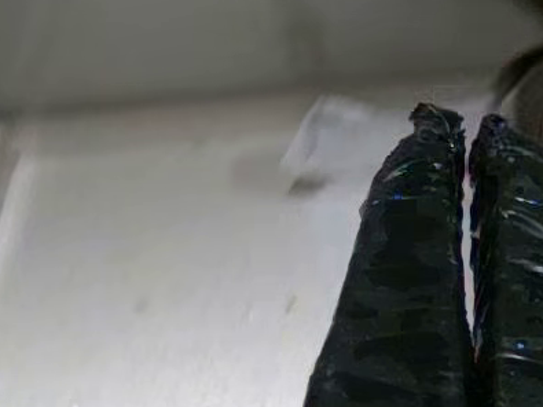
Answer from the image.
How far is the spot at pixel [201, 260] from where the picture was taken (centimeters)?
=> About 72.7 cm from the camera.
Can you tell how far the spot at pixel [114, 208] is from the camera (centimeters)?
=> Its depth is about 79.0 cm.
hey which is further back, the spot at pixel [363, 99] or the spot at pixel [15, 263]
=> Looks like the spot at pixel [363, 99].
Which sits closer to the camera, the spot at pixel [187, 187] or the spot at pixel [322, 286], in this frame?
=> The spot at pixel [322, 286], it seems.
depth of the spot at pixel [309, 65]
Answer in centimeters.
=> Somewhere near 84.4 cm.
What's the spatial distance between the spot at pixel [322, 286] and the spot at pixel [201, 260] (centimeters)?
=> The distance is about 10.4 cm.
